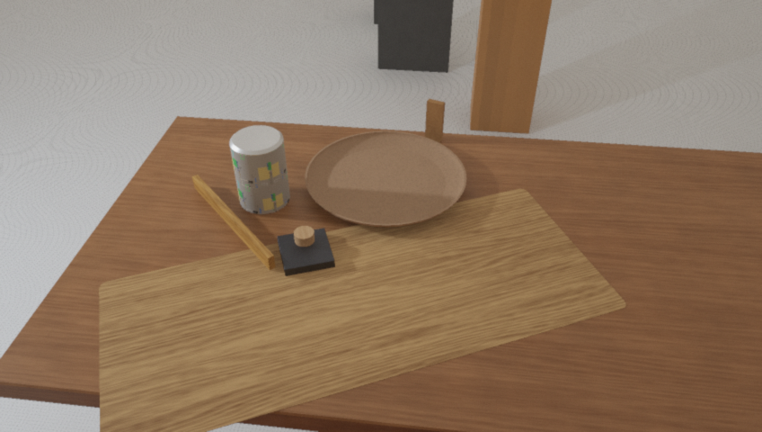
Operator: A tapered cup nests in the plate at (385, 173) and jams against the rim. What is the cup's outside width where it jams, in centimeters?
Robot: approx. 24.0 centimetres
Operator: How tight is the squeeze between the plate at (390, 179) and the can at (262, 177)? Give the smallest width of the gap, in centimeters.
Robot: approx. 2.5 centimetres
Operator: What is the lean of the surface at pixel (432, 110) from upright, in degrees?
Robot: approx. 0°
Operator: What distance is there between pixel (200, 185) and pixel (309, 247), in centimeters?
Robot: approx. 21.2 centimetres
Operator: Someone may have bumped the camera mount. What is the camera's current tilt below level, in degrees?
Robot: approx. 39°
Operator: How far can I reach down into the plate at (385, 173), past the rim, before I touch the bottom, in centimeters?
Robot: approx. 1.4 centimetres
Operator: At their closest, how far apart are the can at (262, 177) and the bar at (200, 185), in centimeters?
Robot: approx. 2.4 centimetres
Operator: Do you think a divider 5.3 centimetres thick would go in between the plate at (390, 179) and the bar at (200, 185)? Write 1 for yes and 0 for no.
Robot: 1
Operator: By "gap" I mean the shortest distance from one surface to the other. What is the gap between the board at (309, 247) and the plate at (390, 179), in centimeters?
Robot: approx. 2.6 centimetres
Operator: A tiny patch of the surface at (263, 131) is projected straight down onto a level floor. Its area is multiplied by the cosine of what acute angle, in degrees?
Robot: approx. 0°
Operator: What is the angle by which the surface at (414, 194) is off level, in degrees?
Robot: approx. 0°
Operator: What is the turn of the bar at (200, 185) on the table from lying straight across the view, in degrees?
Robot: approx. 52°
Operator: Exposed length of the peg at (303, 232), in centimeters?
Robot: approx. 1.4 centimetres
